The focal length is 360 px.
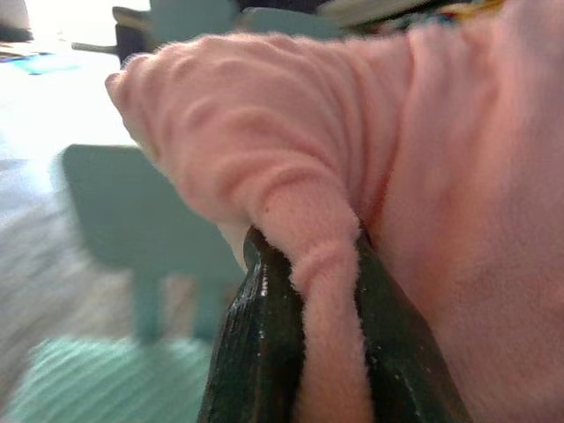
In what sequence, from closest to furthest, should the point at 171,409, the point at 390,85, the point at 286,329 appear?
the point at 286,329, the point at 390,85, the point at 171,409

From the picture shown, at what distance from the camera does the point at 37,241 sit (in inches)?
41.44

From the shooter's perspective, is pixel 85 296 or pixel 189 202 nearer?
pixel 189 202

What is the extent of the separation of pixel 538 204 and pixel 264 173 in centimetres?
6.3

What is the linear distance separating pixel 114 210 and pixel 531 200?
1.439 feet

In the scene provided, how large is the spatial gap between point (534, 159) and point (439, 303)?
0.138 feet

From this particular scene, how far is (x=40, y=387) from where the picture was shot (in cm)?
43.2

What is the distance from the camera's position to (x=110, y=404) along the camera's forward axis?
0.425 meters

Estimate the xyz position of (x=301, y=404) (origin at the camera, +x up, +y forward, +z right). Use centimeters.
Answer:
(-3.0, 5.6, 0.3)

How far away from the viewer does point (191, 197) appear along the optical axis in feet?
0.308

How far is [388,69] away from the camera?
0.389 feet

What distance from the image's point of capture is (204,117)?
0.096m

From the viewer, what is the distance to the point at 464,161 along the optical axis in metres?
0.096

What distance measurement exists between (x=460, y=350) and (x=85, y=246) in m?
0.478

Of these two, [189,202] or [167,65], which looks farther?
[167,65]

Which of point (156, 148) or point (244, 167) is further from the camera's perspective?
point (156, 148)

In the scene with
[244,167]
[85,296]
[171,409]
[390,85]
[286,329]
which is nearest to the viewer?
[286,329]

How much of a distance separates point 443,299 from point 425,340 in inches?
1.02

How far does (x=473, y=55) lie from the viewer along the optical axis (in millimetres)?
117

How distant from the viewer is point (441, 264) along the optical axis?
0.278ft

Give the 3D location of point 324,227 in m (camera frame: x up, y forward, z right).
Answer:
(-0.003, 0.064, 0.007)

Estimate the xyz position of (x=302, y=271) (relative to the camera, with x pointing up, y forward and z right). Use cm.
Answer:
(-1.0, 6.1, 0.3)
